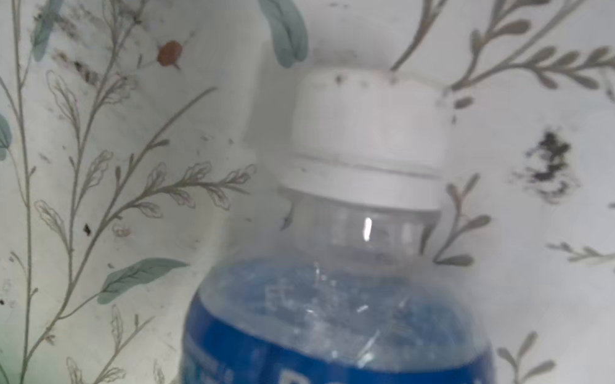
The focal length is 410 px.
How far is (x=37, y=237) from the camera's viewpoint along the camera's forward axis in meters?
0.13

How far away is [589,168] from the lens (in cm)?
10.6

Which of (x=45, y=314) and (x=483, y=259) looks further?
(x=45, y=314)

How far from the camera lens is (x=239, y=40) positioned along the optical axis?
0.387ft

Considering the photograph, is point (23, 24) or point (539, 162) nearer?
point (539, 162)

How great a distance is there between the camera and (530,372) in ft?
0.37

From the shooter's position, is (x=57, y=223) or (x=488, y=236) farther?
(x=57, y=223)

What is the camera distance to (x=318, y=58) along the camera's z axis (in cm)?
11.5

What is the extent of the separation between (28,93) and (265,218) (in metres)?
0.08

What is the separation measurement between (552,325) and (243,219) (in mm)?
89

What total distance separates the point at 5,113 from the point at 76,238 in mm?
43

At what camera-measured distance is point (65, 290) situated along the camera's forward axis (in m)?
0.13

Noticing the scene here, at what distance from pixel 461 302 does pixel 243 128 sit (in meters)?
0.08

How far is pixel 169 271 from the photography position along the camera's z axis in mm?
127

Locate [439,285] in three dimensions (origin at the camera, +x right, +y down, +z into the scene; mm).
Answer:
(36, 24, 114)

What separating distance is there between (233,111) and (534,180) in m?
0.08

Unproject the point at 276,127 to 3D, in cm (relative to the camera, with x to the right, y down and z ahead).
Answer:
(-0.9, -1.6, 11.8)

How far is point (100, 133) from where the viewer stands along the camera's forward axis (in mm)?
127

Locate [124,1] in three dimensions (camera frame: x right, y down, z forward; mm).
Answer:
(-53, -50, 122)

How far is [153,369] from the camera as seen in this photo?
131 millimetres
